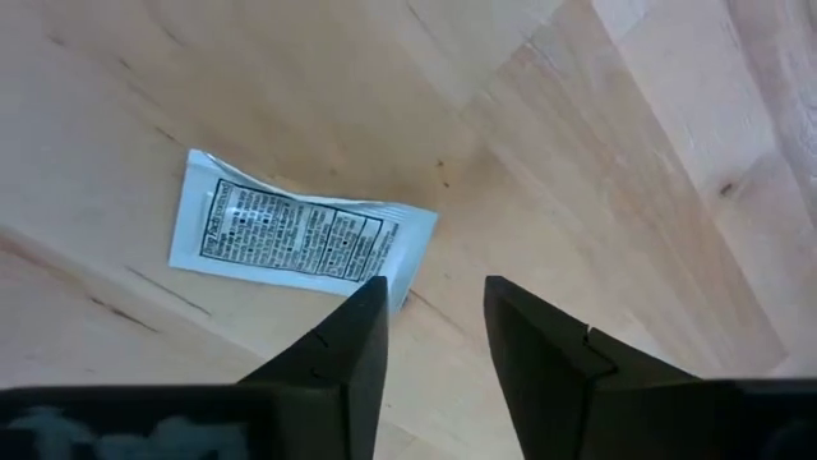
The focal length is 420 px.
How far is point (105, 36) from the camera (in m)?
0.083
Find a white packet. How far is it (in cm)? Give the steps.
Location: (259, 234)
Edge pixels: (179, 207), (418, 267)
Apparent size = sqrt((418 - 179)^2 + (267 - 207)^2) = 246 px
Actual size: about 6.6 cm
Depth = focal length * actual size / apparent size = 420 * 6.6 / 246 = 11.3 cm
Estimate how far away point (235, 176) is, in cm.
10.2
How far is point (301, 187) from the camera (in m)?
0.107
